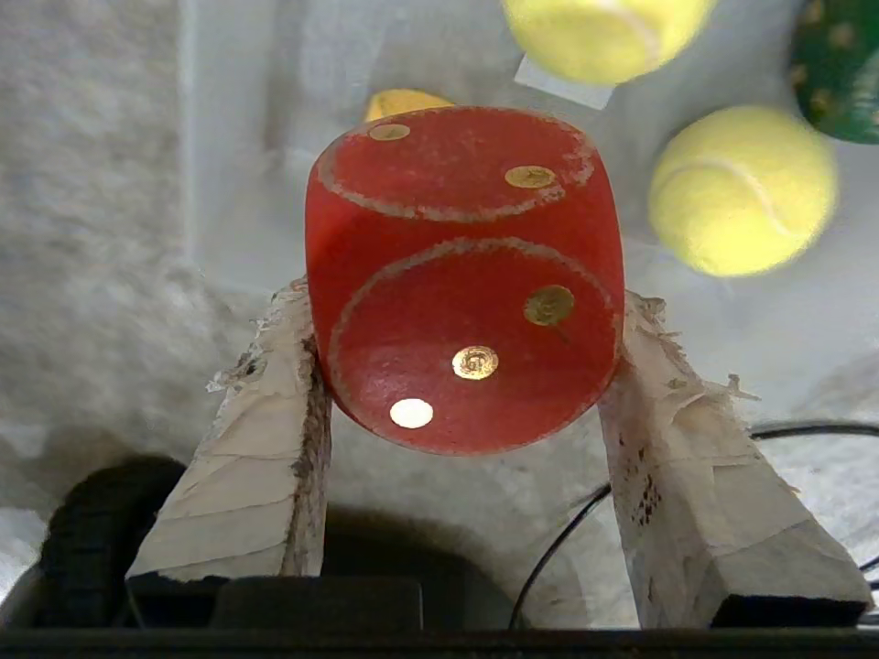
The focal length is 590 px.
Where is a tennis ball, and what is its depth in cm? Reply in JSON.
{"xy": [745, 170], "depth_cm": 20.7}
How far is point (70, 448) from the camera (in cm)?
45.1
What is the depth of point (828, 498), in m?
0.454
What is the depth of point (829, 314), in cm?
31.6
